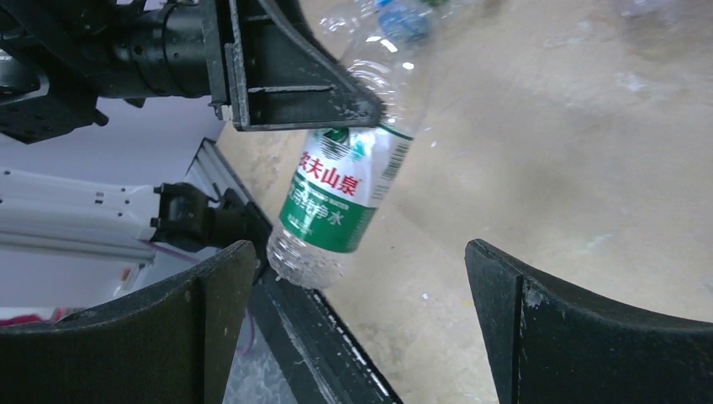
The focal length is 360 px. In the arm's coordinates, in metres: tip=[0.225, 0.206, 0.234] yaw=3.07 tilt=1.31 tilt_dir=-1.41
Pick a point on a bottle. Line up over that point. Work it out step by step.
Bottle: at (350, 157)
Going straight down, the gripper lands at: (533, 288)
Offset right in the picture ≈ -0.045 m
Offset up in the picture ≈ 0.070 m
Picture right, in the arm's axes = (cos(yaw), sin(yaw)) = (cos(3.07), sin(3.07)) = (-0.997, 0.072)
Picture up, in the arm's axes = (-sin(yaw), cos(yaw)) = (-0.072, -0.997)
Move = offset right × picture right + offset up × picture up = -0.045 × (-0.997, 0.072) + 0.070 × (-0.072, -0.997) = (0.040, -0.073) m
New position = tip + move = (0.225, 0.206) + (0.040, -0.073) = (0.265, 0.133) m
Length of the move = √(0.040² + (-0.073)²) = 0.083 m
Lined up before the move (within 0.02 m)? 0.083 ≥ 0.02, so no
